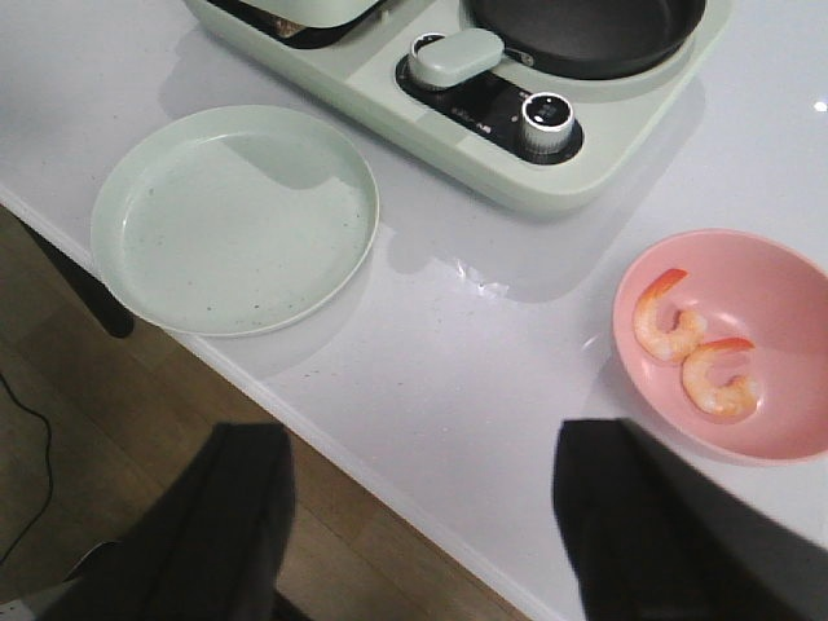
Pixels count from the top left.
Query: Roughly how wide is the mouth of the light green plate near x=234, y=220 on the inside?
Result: around 177 mm
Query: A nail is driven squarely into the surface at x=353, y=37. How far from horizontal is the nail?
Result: around 89 deg
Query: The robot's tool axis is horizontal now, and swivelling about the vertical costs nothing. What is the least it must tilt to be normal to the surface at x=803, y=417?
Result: around 30 deg
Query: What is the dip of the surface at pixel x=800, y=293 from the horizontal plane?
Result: around 63 deg
